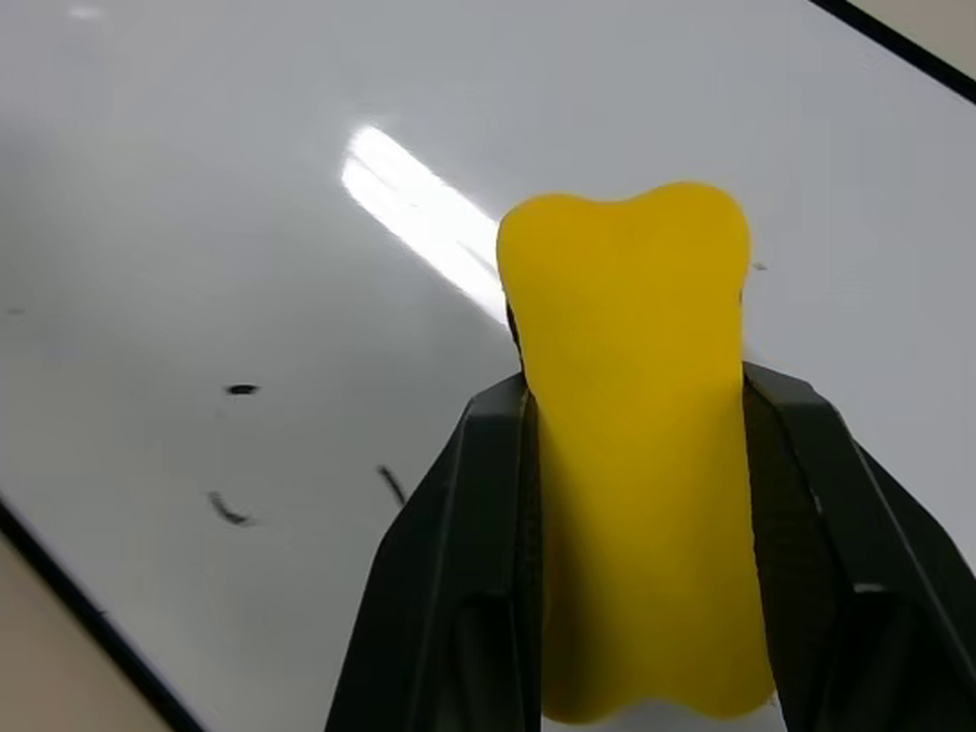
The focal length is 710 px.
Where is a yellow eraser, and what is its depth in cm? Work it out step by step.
Position in the image: (621, 290)
Opposite edges: (621, 201), (648, 697)
Span in pixels = sqrt((648 - 621)**2 + (697 - 201)**2) = 497 px
Physical span ~ 6.2 cm
Distance from the camera = focal length * physical span / span in pixels = 710 * 6.2 / 497 = 8.9 cm
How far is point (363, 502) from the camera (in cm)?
13.3
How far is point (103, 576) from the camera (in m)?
0.133
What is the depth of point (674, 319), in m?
0.090
